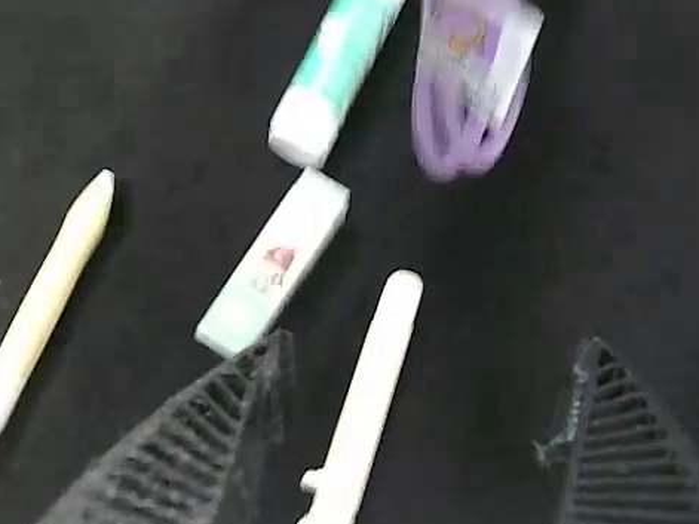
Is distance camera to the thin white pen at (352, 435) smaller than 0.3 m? Yes
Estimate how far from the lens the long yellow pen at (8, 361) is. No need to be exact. 0.20 m
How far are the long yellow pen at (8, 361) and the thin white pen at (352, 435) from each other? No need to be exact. 0.11 m
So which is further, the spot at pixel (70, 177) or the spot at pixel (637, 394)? The spot at pixel (70, 177)
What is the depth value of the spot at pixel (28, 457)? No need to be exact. 0.21 m
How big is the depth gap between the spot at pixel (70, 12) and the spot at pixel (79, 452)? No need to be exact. 0.03 m
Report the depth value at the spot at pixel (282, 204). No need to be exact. 0.21 m
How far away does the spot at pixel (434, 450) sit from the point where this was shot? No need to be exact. 0.20 m
